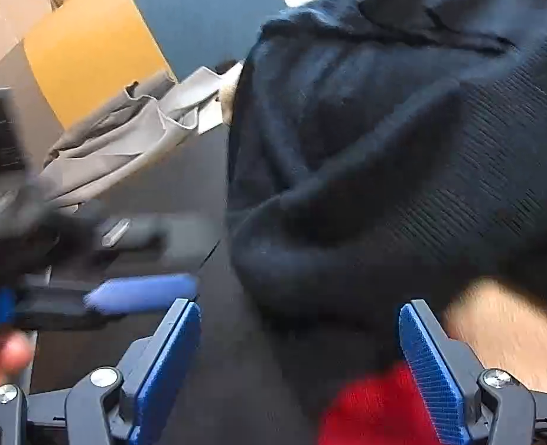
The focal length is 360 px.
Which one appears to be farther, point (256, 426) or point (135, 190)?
point (135, 190)

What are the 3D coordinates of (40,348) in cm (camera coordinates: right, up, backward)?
(-27.1, -14.7, -33.9)

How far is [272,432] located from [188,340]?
0.410 ft

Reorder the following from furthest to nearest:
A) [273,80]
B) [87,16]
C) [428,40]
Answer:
[87,16] → [273,80] → [428,40]

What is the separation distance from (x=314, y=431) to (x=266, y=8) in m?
1.09

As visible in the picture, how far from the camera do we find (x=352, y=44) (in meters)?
0.21

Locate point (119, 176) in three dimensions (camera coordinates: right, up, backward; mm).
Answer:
(-246, 70, -538)

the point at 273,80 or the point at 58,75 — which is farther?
the point at 58,75

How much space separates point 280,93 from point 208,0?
917mm

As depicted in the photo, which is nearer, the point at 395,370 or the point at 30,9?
the point at 395,370

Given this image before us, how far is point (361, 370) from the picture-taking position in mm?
194

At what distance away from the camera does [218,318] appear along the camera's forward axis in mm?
267

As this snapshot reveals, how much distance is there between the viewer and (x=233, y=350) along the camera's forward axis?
0.24 metres

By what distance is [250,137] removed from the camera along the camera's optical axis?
0.844ft

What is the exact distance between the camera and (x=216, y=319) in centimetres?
26.8

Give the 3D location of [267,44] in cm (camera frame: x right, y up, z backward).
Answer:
(-0.6, 12.9, -24.2)

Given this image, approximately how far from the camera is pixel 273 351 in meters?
0.23

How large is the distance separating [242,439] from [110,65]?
1092 millimetres

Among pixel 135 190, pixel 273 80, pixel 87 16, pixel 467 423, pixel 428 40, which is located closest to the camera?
pixel 467 423

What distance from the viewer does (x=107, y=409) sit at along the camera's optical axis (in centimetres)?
6.9

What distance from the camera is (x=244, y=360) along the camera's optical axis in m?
0.23

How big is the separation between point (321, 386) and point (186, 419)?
0.10 meters

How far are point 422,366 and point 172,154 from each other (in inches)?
18.22
